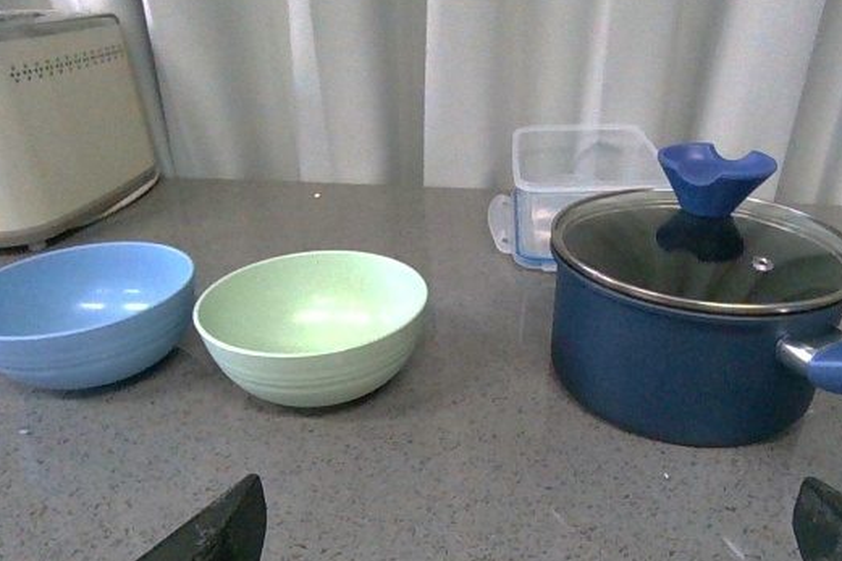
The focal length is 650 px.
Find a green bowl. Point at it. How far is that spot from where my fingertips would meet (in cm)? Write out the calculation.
Where the fingertips would meet: pixel (514, 493), depth ≈ 10.0 cm
Green bowl: pixel (307, 329), depth ≈ 43.4 cm
Ahead = object depth - fingertip depth = 43.4 - 10.0 = 33.4 cm
Right of the fingertips ≈ -11.3 cm
Down from the fingertips ≈ -3.6 cm
Distance = √(ahead² + right² + down²) = √(33.4² + (-11.3)² + (-3.6)²) = 35.4 cm
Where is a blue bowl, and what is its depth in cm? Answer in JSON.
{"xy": [92, 340], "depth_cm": 35.3}
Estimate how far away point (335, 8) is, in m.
0.655
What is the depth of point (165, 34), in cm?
68.6
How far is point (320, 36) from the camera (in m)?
0.670
